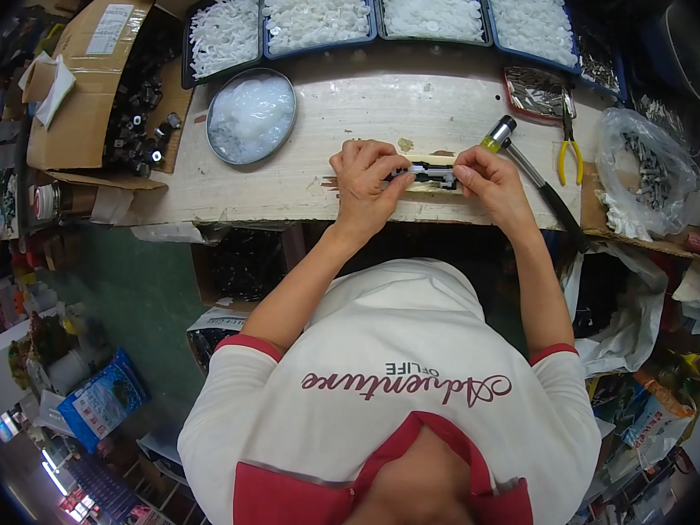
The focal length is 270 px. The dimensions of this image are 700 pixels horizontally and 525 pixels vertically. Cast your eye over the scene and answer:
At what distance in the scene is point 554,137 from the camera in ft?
0.898

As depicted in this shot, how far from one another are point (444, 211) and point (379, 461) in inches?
11.33

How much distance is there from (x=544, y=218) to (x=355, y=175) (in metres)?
0.272

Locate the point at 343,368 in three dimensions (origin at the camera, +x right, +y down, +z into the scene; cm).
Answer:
(-0.5, 8.7, 21.1)

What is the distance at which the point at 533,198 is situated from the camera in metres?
0.298

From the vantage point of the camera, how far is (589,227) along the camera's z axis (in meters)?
0.285

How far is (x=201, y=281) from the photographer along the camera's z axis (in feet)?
2.968

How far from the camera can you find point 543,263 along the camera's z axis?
242 millimetres

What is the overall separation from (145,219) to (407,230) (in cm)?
53.3

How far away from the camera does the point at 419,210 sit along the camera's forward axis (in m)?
0.330

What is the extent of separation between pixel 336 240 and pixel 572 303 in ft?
1.597

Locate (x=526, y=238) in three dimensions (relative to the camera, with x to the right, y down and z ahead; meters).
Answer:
(0.180, -0.023, 0.233)

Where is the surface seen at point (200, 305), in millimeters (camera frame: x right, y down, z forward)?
(-740, 217, 1180)

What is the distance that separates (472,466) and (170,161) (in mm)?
546

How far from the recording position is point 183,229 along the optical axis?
389 millimetres

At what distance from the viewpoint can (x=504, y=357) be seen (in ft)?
0.739

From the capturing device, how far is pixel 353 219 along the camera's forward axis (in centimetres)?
27.9

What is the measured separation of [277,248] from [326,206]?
0.518 metres
